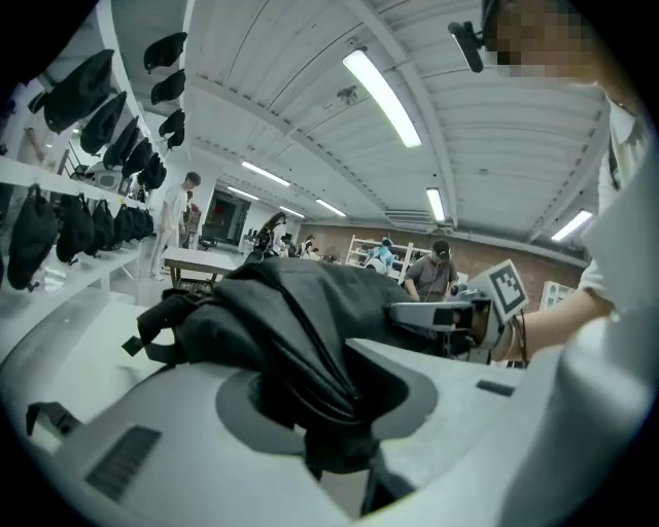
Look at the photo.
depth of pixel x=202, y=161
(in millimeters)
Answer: 3327mm
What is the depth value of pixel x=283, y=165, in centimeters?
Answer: 335.6cm
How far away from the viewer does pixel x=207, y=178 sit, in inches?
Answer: 140.5in
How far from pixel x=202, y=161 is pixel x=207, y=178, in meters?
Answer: 0.583m
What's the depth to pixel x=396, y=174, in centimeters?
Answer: 258.1cm
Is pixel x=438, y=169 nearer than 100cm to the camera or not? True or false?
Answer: false
